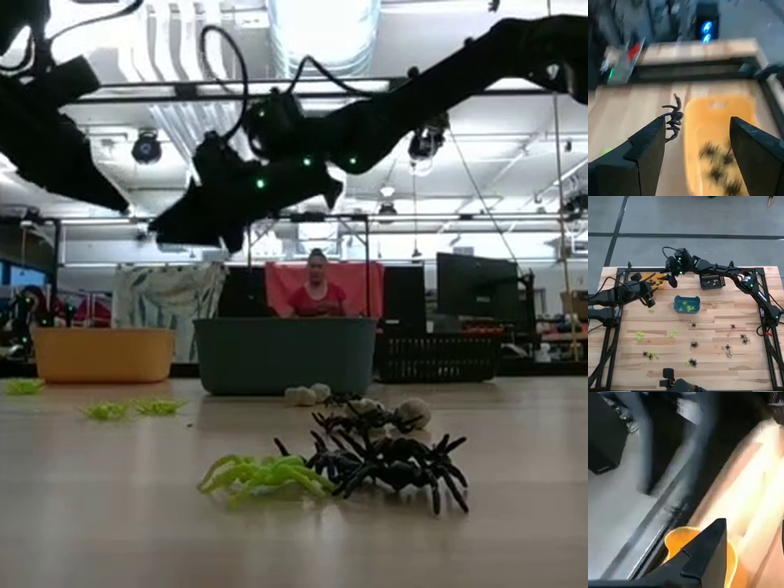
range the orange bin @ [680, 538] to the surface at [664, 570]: 23.7 centimetres.
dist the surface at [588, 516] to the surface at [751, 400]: 214.8 centimetres.
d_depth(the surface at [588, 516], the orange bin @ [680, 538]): 182.2 centimetres.
